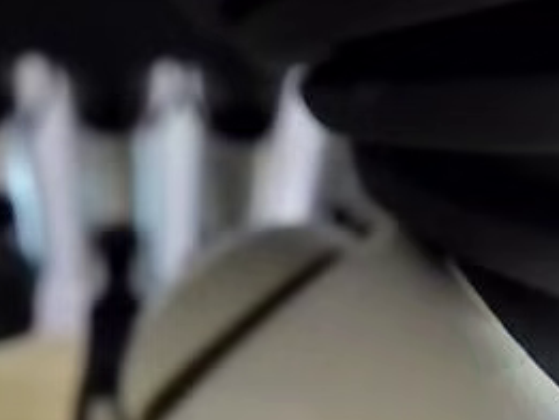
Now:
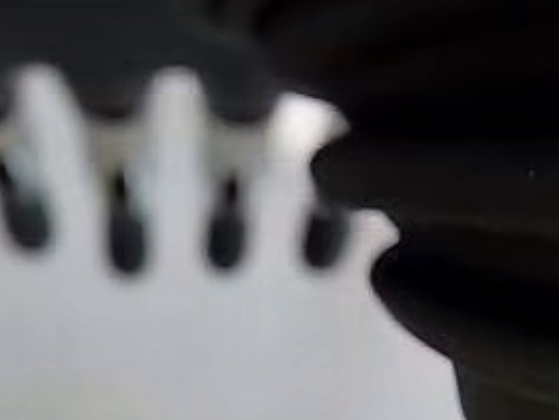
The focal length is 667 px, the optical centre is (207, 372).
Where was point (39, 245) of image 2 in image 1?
moved
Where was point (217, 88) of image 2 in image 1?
on the gripper
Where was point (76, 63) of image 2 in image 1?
on the gripper
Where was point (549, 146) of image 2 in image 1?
on the gripper
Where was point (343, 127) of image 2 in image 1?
on the gripper
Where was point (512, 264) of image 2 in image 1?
on the gripper
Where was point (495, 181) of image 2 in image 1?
on the gripper
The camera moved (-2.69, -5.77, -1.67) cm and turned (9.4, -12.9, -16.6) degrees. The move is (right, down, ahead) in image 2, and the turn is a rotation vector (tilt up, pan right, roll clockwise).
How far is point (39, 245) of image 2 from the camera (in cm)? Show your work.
In image 1: it moved, so can't triangulate
Estimated depth ≈ 15.7 cm
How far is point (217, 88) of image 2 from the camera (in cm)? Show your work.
In image 1: it moves with the camera, so can't triangulate
Estimated depth ≈ 10.6 cm
